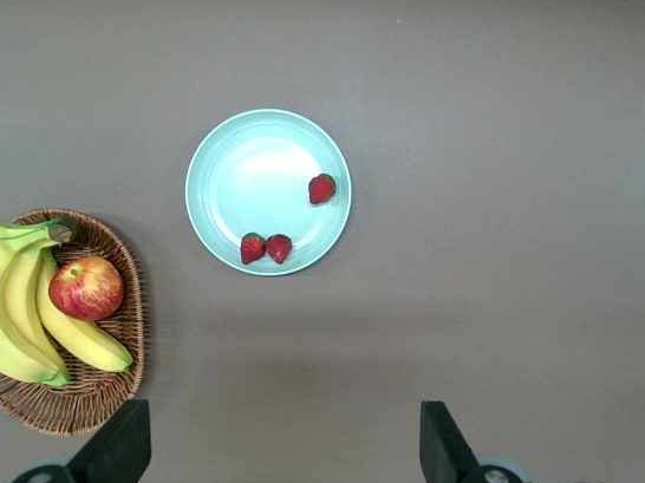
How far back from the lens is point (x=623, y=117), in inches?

The camera is 22.0 inches from point (x=623, y=117).

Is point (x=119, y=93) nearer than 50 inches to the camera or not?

Yes.

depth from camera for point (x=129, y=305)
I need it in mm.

Close to 556 millimetres.

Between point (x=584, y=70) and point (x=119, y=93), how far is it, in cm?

It's about 57.0 centimetres.

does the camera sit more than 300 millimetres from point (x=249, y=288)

Yes.

